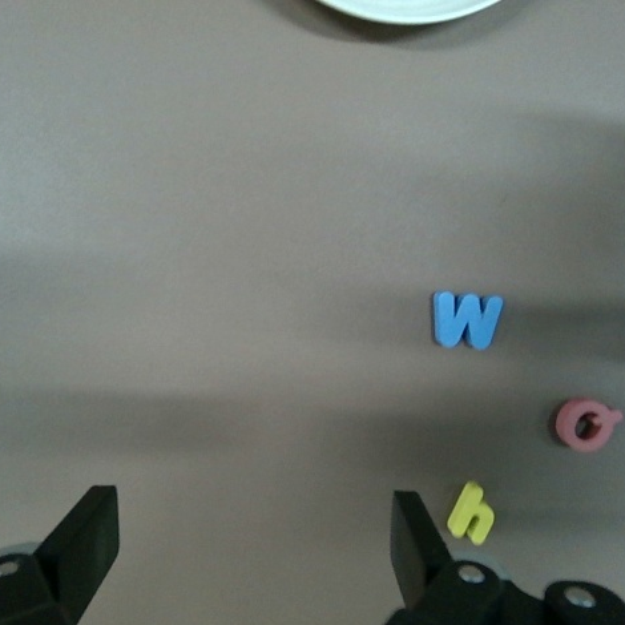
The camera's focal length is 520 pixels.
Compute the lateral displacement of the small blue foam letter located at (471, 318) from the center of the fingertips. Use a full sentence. The lateral shift required before the jaws line up with the small blue foam letter located at (471, 318) is 11.6 centimeters to the right.
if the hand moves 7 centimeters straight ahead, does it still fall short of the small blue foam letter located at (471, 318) Yes
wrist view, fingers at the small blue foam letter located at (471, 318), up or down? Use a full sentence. In the wrist camera frame, the gripper points at the small blue foam letter located at (471, 318) by going up.
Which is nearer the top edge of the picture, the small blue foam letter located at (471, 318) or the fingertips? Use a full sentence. The small blue foam letter located at (471, 318) is closer to the top edge than the fingertips.
